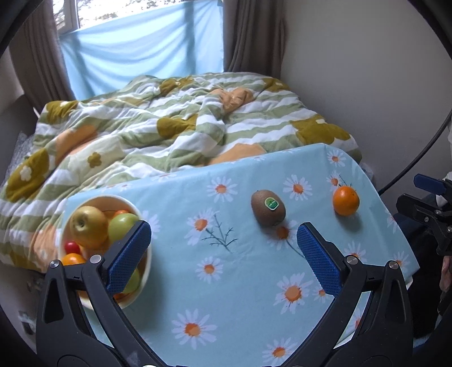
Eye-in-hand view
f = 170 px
**would the brown kiwi be more than 2.2 cm across**
Yes.

**Could you tell me how far apart the white bowl at 109,204 and the brown kiwi at 269,209 really are in centimetres?**
27.1 cm.

